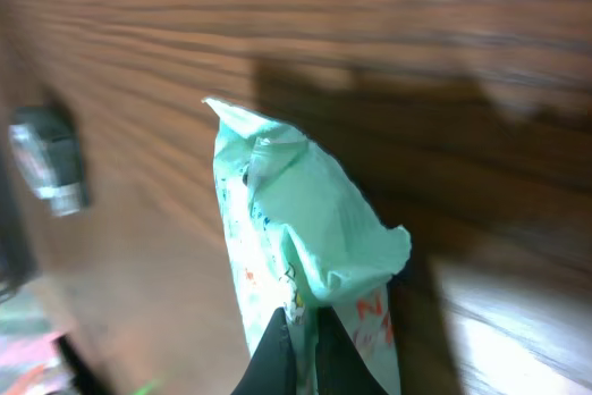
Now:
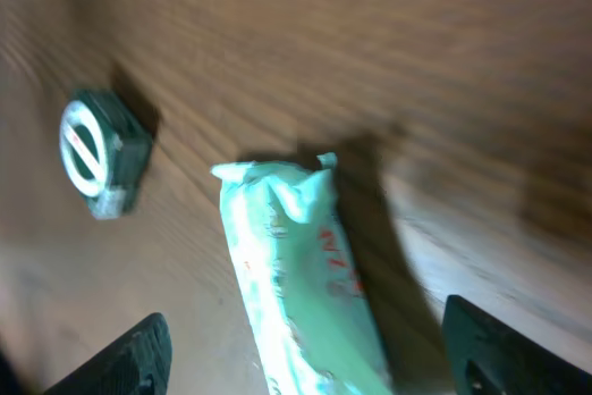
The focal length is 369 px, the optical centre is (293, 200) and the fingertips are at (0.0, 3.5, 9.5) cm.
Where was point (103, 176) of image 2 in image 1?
[48, 177]
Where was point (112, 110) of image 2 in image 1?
[38, 120]
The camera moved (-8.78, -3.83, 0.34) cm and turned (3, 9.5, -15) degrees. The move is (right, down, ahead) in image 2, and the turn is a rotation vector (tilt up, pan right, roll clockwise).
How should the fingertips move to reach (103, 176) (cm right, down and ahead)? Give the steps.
Same point in image 1: (48, 177)
Lens distortion: small
With the camera's turn undone = (48, 177) rotated by (-3, -9.5, 15) degrees = (-35, 115)
Shift in x = -35 - 103 = -138 px
Pixels from centre = -35 - 293 = -328 px
Depth = (focal length * move right - pixels from centre * move ahead) / shift = (369 * (-8.78) - (-328) * 0.34) / (-138) = (-3239.82 - (-111.52)) / (-138) = -3128.3 / (-138) = 22.7 cm
Right of the camera = (x - centre x) * depth / focal length = (103 - 293) * 22.7 / 369 = -11.7 cm
Down from the camera = (y - centre y) * depth / focal length = (176 - 200) * 22.7 / 369 = -1.5 cm
Offset = (right, down, depth) - fingertips = (-11.7, -1.5, 22.7) - (0.0, 3.5, 9.5) = (-11.7, -5.0, 13.2) cm
Between the fingers? no
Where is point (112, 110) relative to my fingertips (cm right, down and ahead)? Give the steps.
Same point in image 1: (38, 120)
Lens distortion: small
With the camera's turn undone = (38, 120) rotated by (-3, -9.5, 15) degrees = (-27, 51)
Shift in x = -27 - 112 = -139 px
Pixels from centre = -27 - 293 = -320 px
Depth = (focal length * move right - pixels from centre * move ahead) / shift = (369 * (-8.78) - (-320) * 0.34) / (-139) = (-3239.82 - (-108.8)) / (-139) = -3131.02 / (-139) = 22.5 cm
Right of the camera = (x - centre x) * depth / focal length = (112 - 293) * 22.5 / 369 = -11.0 cm
Down from the camera = (y - centre y) * depth / focal length = (110 - 200) * 22.5 / 369 = -5.5 cm
Offset = (right, down, depth) - fingertips = (-11.0, -5.5, 22.5) - (0.0, 3.5, 9.5) = (-11.0, -9.0, 13.0) cm
Between the fingers? no
